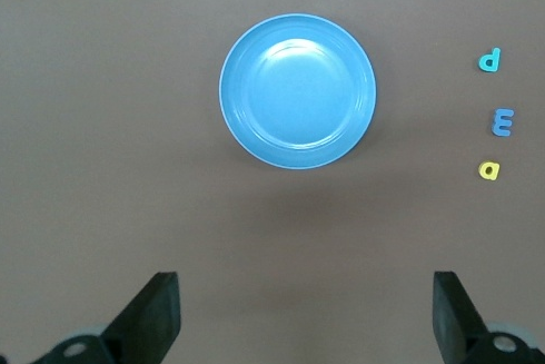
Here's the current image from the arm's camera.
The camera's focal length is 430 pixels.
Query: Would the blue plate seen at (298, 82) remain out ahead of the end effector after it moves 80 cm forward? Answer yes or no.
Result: No.
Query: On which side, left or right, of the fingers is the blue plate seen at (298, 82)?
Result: Left.
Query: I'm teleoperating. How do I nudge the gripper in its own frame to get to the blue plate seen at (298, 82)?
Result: 3.8 cm to the left / 7.3 cm up / 40.6 cm forward.
